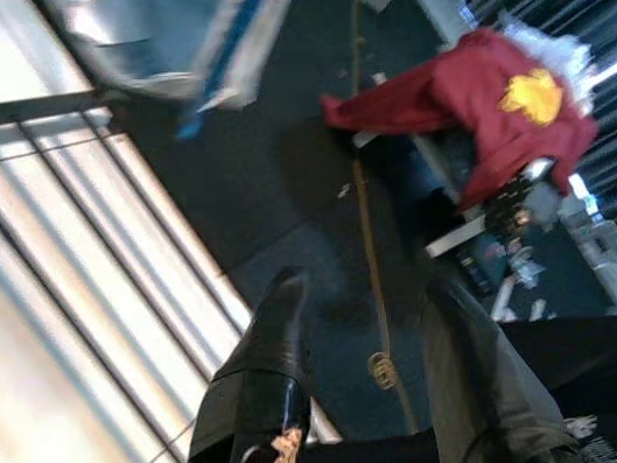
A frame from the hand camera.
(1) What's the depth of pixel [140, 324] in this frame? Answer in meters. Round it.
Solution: Approximately 0.82 meters.
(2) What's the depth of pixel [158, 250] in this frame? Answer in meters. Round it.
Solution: Approximately 0.91 meters.
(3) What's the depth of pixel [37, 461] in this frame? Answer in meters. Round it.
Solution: Approximately 0.63 meters.
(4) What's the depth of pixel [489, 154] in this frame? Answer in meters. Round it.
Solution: Approximately 1.24 meters.
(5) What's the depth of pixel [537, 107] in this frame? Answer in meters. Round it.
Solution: Approximately 1.36 meters.
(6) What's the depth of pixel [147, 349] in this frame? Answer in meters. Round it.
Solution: Approximately 0.80 meters.
